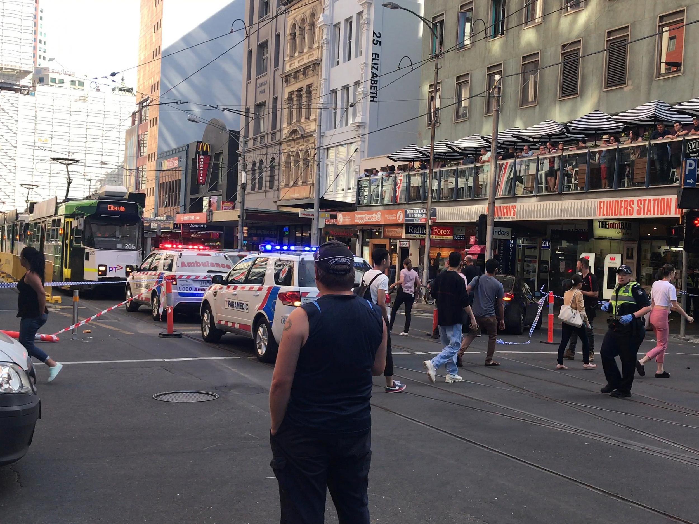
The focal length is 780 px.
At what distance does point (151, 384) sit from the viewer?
10008 millimetres

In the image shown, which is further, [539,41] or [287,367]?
[539,41]

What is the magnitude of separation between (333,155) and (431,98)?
890 centimetres

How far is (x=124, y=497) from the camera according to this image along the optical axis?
548cm

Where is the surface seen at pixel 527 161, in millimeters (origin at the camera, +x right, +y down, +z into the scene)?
(6372, -3610, 27938)

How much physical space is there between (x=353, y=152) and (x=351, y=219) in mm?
6686

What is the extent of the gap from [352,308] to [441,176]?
97.3 feet

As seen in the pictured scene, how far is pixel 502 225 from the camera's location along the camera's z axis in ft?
98.9

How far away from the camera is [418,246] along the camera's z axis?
36.3 metres

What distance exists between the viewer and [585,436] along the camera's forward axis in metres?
7.79

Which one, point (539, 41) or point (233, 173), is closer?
point (539, 41)

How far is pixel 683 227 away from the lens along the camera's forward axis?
65.4 ft

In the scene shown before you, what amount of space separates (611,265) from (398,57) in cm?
2055

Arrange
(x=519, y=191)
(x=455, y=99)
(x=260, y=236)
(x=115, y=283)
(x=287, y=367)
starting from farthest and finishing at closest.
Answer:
1. (x=260, y=236)
2. (x=455, y=99)
3. (x=519, y=191)
4. (x=115, y=283)
5. (x=287, y=367)

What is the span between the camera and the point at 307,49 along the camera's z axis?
48.4 meters

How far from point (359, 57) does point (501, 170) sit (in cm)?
1642

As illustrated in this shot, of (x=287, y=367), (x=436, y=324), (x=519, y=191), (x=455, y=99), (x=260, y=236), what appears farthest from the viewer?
(x=260, y=236)

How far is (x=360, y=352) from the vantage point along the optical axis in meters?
3.75

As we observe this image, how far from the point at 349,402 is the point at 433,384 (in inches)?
284

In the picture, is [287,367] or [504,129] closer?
[287,367]

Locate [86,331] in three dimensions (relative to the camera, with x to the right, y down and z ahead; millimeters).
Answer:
(-5105, 1358, 15141)

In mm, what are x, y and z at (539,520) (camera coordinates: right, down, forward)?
(1283, 1745, 5262)

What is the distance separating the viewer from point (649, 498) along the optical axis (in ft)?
19.1
